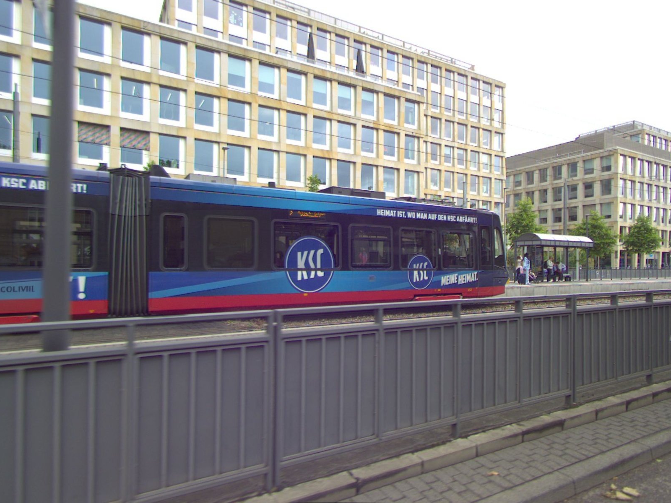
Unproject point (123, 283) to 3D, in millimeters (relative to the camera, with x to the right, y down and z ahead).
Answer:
(-4617, 666, 9004)

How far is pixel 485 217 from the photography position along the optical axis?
14.6 metres

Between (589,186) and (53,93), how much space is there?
88.1m

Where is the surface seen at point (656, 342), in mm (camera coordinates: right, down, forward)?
(3560, 968, 4561)

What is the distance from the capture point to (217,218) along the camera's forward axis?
32.6ft

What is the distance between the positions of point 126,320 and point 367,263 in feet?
25.8

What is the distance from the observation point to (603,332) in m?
3.98

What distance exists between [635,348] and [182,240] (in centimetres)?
1065

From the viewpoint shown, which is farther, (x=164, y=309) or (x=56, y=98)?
(x=164, y=309)

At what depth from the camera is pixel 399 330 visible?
21.9 ft

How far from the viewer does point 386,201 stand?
1245 centimetres

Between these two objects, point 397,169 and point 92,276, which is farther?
point 397,169

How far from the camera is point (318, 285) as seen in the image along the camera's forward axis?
36.8 ft

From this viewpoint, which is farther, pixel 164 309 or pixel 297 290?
pixel 297 290

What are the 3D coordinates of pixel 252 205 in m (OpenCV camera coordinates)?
(-2.08, -1.12, 10.39)

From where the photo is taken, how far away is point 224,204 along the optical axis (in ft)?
32.9

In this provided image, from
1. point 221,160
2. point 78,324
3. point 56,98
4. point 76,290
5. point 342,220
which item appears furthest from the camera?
point 221,160

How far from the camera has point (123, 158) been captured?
3160cm

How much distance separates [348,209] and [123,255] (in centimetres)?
583

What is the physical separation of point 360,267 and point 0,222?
8288 mm

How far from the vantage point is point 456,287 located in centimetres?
1379

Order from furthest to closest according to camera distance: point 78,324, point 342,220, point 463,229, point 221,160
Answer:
point 221,160 → point 463,229 → point 342,220 → point 78,324

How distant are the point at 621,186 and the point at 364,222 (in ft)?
238
